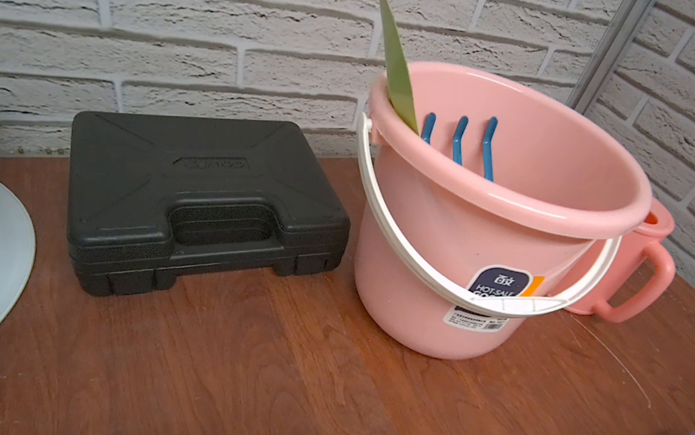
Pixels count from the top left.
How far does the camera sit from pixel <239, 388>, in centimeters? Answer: 31 centimeters
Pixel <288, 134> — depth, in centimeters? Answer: 47 centimeters
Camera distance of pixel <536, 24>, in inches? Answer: 27 inches
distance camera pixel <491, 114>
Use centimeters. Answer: 43 centimeters
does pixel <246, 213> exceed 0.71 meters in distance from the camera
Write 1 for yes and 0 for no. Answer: 0
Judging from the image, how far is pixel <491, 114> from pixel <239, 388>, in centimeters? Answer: 33 centimeters
